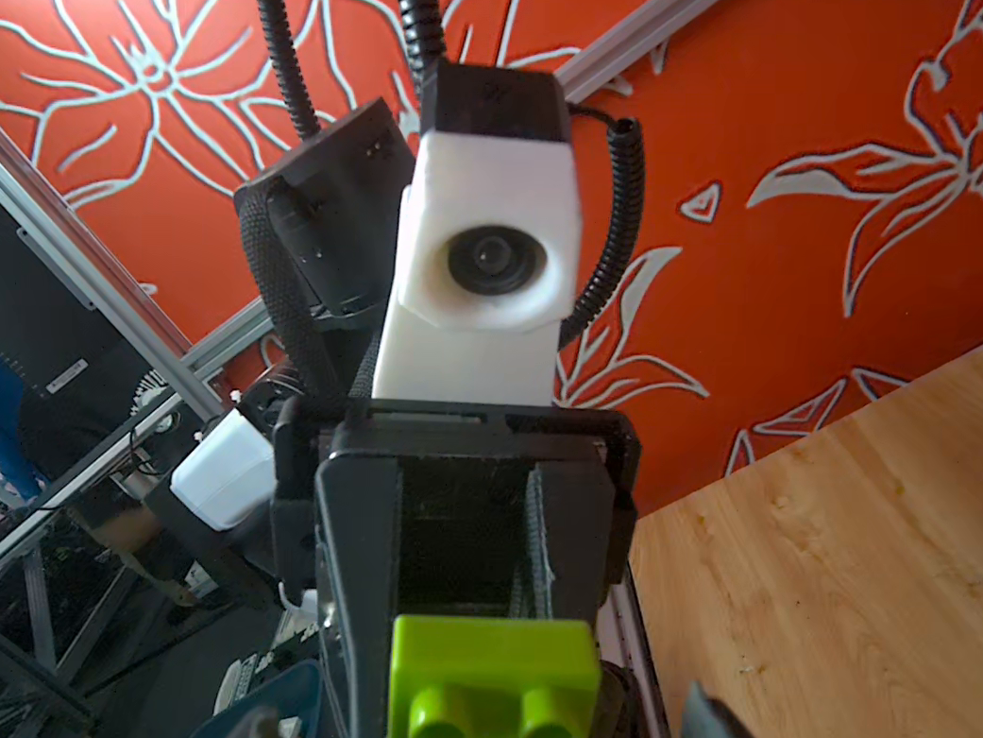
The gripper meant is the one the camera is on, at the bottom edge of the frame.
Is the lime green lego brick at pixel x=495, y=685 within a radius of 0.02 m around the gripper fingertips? yes
